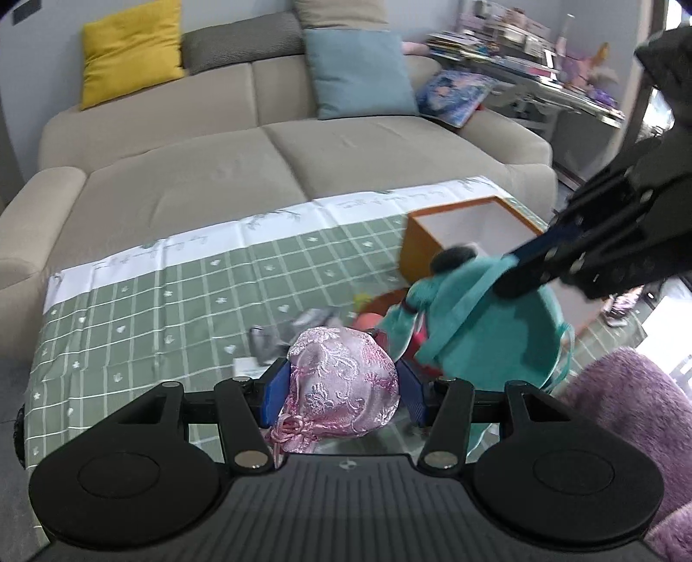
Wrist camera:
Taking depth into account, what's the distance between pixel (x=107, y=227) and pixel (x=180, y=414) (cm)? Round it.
About 79 centimetres apart.
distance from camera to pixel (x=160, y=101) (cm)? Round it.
It's 90 centimetres away.
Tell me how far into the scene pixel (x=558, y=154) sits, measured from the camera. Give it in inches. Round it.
74 inches from the camera.
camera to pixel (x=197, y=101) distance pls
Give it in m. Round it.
Somewhere near 0.96 metres.
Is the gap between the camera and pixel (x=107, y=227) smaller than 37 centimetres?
no
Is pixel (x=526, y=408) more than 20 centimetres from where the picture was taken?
no
